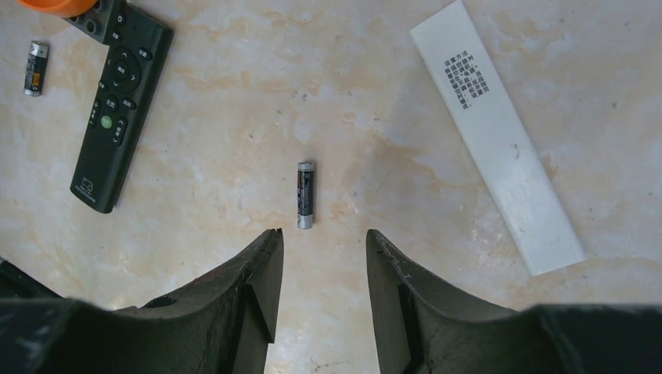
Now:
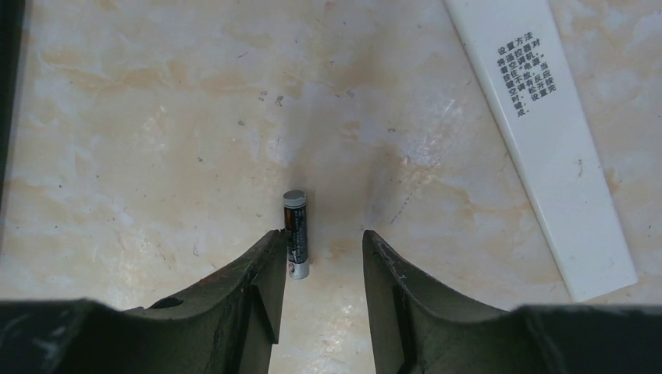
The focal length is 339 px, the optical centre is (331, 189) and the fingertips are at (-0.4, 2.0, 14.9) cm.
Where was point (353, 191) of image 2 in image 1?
[349, 164]
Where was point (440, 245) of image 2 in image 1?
[415, 213]
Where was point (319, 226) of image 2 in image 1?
[323, 190]
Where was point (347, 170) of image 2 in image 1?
[345, 147]
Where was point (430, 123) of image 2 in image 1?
[403, 115]
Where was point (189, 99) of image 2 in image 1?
[249, 95]
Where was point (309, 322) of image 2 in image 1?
[313, 274]
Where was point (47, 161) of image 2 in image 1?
[162, 134]
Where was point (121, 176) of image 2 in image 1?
[202, 146]
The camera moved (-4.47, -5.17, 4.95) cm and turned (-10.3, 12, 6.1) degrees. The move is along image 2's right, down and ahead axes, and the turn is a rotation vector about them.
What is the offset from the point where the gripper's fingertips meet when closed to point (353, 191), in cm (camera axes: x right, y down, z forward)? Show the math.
In image 1: (349, 164)
Lens distortion: small
With the camera's turn undone = (349, 164) rotated by (10.3, -12, -6.1) degrees = (271, 102)
Parallax in y = 102 - 191 = -89 px
Pixels from centre = 102 - 189 = -87 px
Depth = (focal length × move down - pixels from centre × move ahead) / parallax = (339 × (-5.17) - (-87) × 4.95) / (-89) = (-1752.63 - (-430.65)) / (-89) = -1321.98 / (-89) = 14.9 cm
Right of the camera = (x - centre x) × depth / focal length = (353 - 331) × 14.9 / 339 = 1.0 cm
Down from the camera = (y - centre y) × depth / focal length = (191 - 189) × 14.9 / 339 = 0.1 cm
From the fingertips = (right, down, depth) - fingertips = (1.0, 0.1, 14.9) - (-0.4, 2.0, 14.9) = (1.4, -1.9, 0.0) cm
Between the fingers? maybe
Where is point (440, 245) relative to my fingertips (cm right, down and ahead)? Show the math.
In image 1: (415, 213)
Lens distortion: small
With the camera's turn undone = (415, 213) rotated by (10.3, -12, -6.1) degrees = (341, 147)
Parallax in x = 341 - 440 = -99 px
Pixels from centre = 341 - 331 = 10 px
Depth = (focal length × move right - pixels from centre × move ahead) / parallax = (339 × (-4.47) - 10 × 4.95) / (-99) = (-1515.33 - 49.5) / (-99) = -1564.83 / (-99) = 15.8 cm
Right of the camera = (x - centre x) × depth / focal length = (440 - 331) × 15.8 / 339 = 5.1 cm
Down from the camera = (y - centre y) × depth / focal length = (245 - 189) × 15.8 / 339 = 2.6 cm
From the fingertips = (right, down, depth) - fingertips = (5.1, 2.6, 15.8) - (-0.4, 2.0, 14.9) = (5.5, 0.6, 0.9) cm
Between the fingers? no
